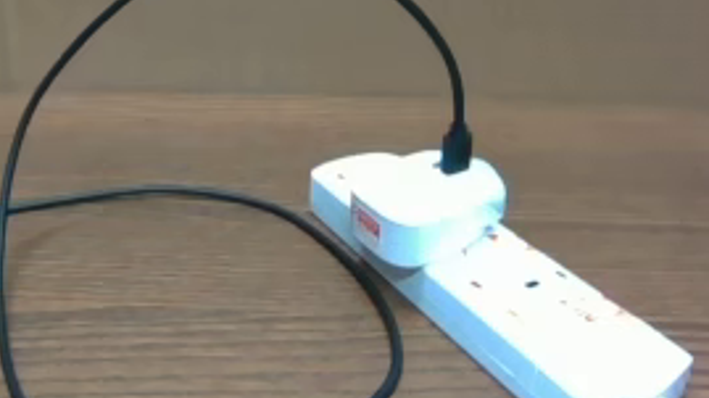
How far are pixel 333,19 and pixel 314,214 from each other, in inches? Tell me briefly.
As the crow flies, pixel 333,19 to pixel 314,214 is 7.3 inches.
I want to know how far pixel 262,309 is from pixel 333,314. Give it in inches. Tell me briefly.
Pixel 333,314 lies at a distance from pixel 262,309 of about 1.3 inches.
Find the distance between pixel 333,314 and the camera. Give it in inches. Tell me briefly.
Pixel 333,314 has a depth from the camera of 16.3 inches.
